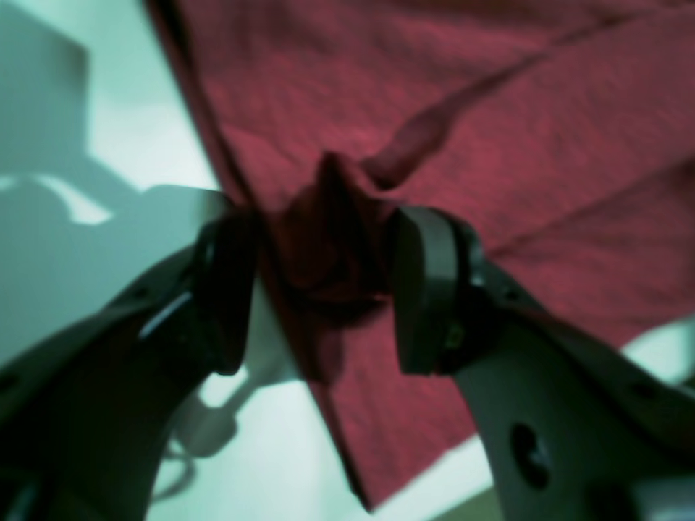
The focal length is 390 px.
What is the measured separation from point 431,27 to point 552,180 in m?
0.074

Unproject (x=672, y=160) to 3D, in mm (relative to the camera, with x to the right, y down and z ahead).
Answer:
(149, -46, 185)

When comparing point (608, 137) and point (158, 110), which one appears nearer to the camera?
point (158, 110)

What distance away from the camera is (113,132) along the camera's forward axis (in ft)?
0.378

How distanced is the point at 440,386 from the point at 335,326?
58mm

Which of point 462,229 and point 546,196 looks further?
point 546,196

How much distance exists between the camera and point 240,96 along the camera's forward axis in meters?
0.124

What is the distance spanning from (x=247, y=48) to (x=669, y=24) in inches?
7.17

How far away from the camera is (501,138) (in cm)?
15.0

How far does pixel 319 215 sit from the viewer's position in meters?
0.136

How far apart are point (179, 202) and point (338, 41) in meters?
0.074

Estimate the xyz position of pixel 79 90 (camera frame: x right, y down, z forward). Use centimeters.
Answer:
(-7.7, -4.9, 11.0)

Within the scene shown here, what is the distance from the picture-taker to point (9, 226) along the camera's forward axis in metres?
0.112

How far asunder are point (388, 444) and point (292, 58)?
15.4cm

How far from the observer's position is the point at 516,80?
15.5 centimetres

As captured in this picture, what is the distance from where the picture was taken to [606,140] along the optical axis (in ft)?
0.542

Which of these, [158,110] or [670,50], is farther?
[670,50]

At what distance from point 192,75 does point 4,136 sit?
55mm

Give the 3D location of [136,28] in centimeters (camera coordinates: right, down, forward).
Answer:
(-6.1, -6.7, 11.2)

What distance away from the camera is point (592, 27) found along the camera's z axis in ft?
0.533

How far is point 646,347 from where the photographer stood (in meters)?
0.217
